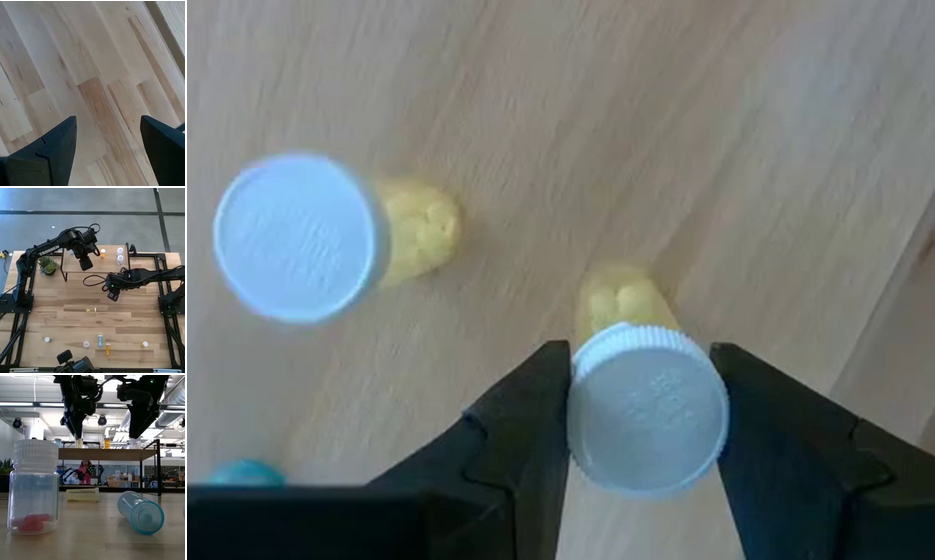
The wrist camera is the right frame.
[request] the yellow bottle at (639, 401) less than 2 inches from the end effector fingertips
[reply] yes
